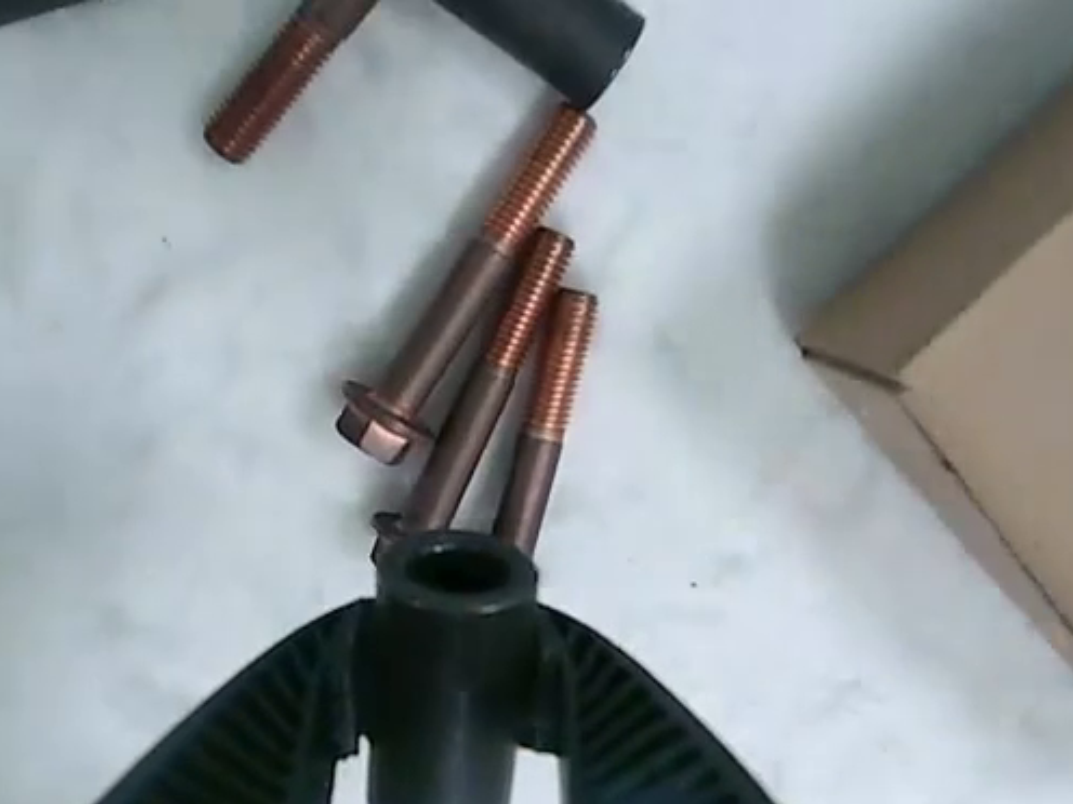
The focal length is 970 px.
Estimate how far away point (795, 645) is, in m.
0.217
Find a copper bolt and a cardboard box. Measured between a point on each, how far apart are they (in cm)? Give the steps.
Copper bolt: pixel (381, 422), depth ≈ 18.5 cm
Cardboard box: pixel (987, 312), depth ≈ 16.2 cm
Difference across the image ≈ 10.4 cm
Depth difference = 18.5 - 16.2 = 2.3 cm
Distance = sqrt(difference across the image^2 + depth difference^2) = sqrt(10.4^2 + 2.3^2) = 10.7 cm
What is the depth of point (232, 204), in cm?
18.6
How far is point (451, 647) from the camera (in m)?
0.113
